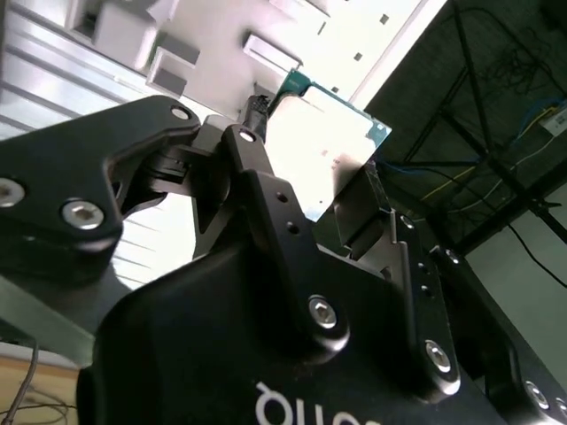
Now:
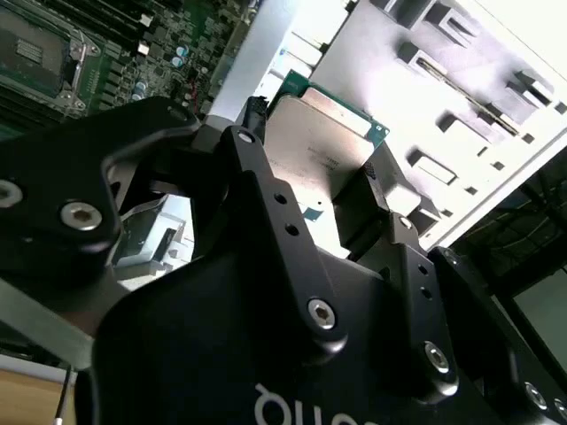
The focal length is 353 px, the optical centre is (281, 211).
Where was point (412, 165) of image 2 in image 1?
[250, 48]
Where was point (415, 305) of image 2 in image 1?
on the gripper
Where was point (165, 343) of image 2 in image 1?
on the gripper
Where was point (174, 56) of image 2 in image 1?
out of view
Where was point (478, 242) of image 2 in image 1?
[435, 204]
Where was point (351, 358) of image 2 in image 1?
on the gripper
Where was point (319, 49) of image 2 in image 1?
out of view
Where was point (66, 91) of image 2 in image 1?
out of view
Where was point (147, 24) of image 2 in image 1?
out of view
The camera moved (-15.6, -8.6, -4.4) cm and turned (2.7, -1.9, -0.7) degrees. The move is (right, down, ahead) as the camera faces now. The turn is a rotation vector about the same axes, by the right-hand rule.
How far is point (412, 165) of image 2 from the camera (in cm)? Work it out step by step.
Match in image 1: (250, 48)
Lens distortion: small
With the camera's turn undone = (250, 48) rotated by (-2.7, 1.9, 0.7) degrees = (264, 68)
Disparity in x = 264 - 412 = -148 px
Pixels from centre = 264 - 281 = -17 px
Depth = (focal length * move right - pixels from centre * move ahead) / disparity = (353 * (-15.6) - (-17) * (-4.4)) / (-148) = (-5506.8 - 74.8) / (-148) = -5581.6 / (-148) = 37.7 cm
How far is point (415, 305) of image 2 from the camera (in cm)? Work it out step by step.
Match in image 1: it moves with the camera, so can't triangulate
Estimated depth ≈ 8.6 cm
